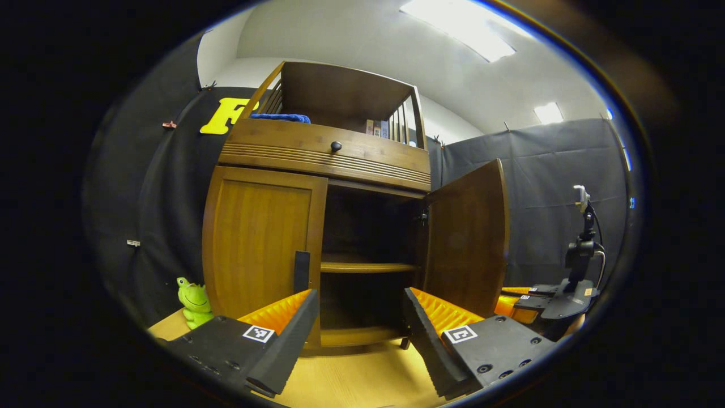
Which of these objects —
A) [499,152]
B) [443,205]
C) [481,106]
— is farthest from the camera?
[481,106]

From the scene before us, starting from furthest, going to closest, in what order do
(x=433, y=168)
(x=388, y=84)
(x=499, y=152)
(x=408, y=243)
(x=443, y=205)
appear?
(x=433, y=168)
(x=499, y=152)
(x=388, y=84)
(x=408, y=243)
(x=443, y=205)

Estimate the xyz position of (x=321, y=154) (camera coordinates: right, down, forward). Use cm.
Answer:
(-9.5, -13.9, 41.4)

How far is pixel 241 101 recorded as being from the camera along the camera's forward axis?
752 mm

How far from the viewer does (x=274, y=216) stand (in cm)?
36.3

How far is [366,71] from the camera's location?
1.935 ft

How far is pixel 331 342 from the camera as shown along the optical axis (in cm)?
40.9

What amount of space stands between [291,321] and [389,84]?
919mm

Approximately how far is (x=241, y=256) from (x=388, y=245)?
52.6cm

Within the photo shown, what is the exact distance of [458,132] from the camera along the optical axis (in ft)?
6.86

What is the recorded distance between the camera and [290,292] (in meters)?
0.34

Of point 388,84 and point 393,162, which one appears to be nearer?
point 393,162

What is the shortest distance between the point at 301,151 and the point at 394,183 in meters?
0.25

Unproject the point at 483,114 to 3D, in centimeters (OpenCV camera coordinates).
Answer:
(188.4, -159.2, 195.9)

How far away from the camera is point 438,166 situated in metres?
1.34

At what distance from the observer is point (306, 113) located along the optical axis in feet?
2.71

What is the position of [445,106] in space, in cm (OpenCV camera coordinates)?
(125.7, -166.9, 210.5)

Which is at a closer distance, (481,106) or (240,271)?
(240,271)

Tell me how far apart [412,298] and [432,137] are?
1623 millimetres

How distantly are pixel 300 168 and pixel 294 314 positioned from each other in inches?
14.11

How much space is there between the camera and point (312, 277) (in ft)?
1.19

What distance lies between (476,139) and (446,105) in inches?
57.38

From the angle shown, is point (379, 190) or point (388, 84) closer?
point (379, 190)
